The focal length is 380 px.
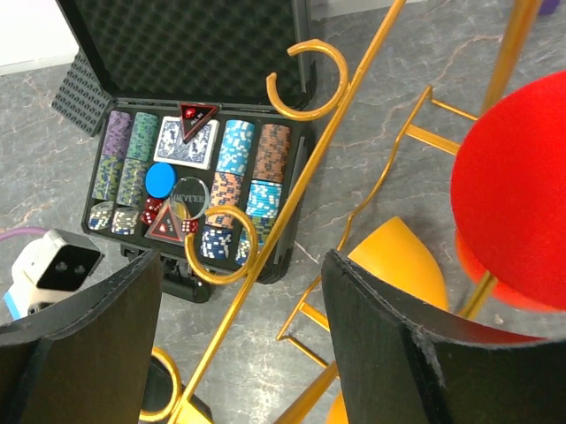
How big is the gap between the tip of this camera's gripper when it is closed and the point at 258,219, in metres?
0.306

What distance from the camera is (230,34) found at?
44.5 cm

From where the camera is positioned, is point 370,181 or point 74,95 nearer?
point 370,181

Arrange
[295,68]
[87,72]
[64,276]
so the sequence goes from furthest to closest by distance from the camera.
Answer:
[87,72] > [295,68] > [64,276]

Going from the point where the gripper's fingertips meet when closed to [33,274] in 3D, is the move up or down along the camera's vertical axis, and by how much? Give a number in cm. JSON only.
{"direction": "down", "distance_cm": 2.8}

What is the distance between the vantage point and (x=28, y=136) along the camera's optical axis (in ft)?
2.338

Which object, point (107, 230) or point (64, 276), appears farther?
point (107, 230)

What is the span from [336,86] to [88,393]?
494 mm

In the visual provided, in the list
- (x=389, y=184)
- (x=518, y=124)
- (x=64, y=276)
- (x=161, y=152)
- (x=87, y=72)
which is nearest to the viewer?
(x=518, y=124)

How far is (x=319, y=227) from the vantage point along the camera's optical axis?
19.62 inches

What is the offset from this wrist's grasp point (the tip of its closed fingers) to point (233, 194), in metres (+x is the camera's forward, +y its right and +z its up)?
(0.325, -0.046, 0.039)

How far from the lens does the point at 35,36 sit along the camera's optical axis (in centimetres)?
66.1

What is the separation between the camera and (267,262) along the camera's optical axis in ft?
1.490

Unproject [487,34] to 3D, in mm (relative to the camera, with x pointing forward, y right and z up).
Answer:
(460, 233, 203)

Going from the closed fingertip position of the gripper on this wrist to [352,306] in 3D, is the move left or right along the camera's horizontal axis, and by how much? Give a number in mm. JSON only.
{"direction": "right", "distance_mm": 36}

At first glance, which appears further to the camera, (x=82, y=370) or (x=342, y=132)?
(x=342, y=132)

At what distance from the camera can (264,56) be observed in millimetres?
450

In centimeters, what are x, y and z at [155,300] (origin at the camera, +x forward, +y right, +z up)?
(13.1, -4.5, -3.1)

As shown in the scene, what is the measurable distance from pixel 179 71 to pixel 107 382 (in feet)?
1.619

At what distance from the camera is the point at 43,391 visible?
0.058m

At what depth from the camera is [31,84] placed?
727mm

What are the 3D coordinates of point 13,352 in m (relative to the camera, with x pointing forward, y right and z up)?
(0.050, -0.038, -0.020)

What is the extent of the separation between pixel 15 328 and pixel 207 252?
1.319ft

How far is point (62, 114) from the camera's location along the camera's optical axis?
662 millimetres

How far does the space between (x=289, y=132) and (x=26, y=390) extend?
434mm

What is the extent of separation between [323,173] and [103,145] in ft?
1.108

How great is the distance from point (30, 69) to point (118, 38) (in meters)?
0.375
